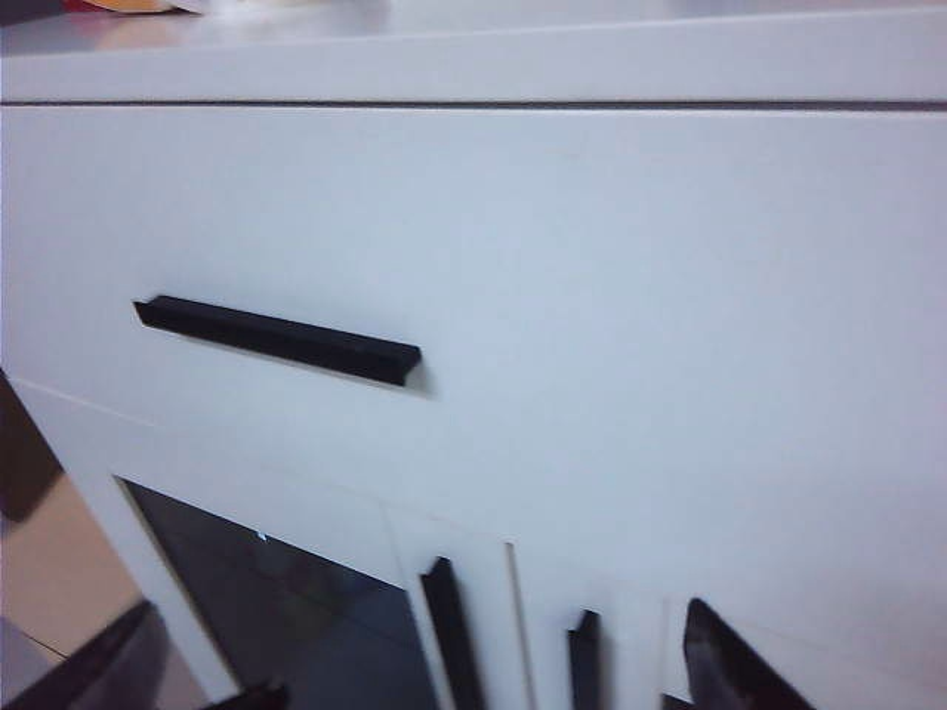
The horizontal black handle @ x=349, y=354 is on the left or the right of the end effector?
left
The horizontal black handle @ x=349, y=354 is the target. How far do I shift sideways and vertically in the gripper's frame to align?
left 1.7 in, down 2.1 in
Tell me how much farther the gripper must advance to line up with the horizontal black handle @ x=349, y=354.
around 6.1 in
